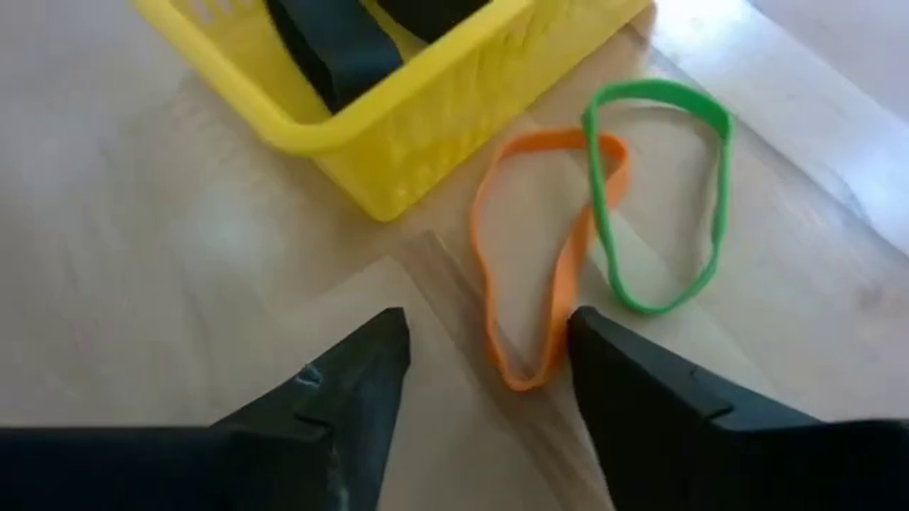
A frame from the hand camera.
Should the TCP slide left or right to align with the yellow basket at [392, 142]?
For the yellow basket at [392, 142], it's left.
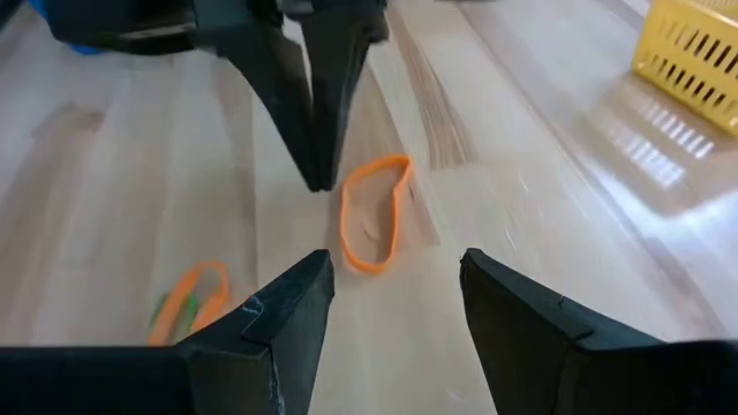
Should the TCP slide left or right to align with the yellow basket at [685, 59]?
For the yellow basket at [685, 59], it's right.
